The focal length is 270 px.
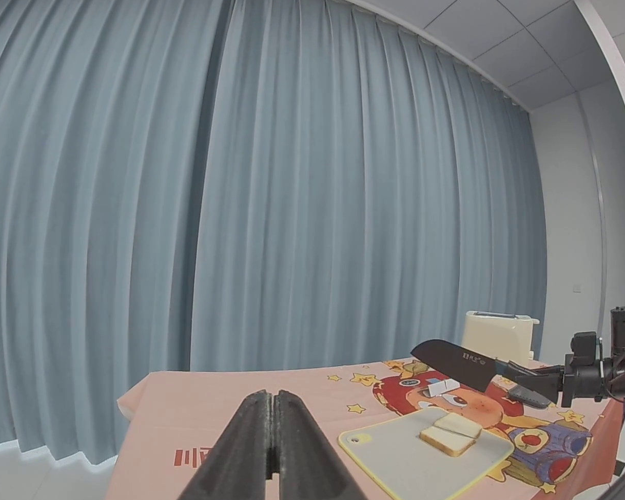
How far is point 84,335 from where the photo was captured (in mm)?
818

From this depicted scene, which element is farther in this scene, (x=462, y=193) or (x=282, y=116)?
(x=462, y=193)

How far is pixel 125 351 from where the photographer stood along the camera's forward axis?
867mm

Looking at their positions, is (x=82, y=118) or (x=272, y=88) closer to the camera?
(x=82, y=118)

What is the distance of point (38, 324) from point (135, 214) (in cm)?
66.2

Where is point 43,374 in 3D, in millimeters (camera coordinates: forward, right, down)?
(715, -1138, 545)

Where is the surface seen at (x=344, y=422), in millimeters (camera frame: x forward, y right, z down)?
(436, 67, 311)

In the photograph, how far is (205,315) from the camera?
1.02 meters

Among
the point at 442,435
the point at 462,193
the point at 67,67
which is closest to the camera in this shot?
the point at 442,435

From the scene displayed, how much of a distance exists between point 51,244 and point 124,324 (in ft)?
1.58

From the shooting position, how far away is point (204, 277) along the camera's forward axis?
1.02 meters

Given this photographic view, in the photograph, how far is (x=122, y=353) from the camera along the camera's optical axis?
2.841 feet

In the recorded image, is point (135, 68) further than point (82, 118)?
Yes

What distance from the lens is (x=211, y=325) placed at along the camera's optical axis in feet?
3.40

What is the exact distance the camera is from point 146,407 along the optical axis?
381 mm

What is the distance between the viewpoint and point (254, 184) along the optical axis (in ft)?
3.73

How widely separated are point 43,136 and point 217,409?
1348mm

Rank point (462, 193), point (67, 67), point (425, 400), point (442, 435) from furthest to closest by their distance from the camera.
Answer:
point (462, 193) → point (67, 67) → point (425, 400) → point (442, 435)

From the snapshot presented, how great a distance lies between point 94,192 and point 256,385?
1000 millimetres

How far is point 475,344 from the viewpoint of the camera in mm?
783

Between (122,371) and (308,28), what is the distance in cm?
204.2

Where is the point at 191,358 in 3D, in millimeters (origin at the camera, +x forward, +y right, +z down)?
(965, -482, 446)

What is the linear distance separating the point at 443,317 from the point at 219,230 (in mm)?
1447
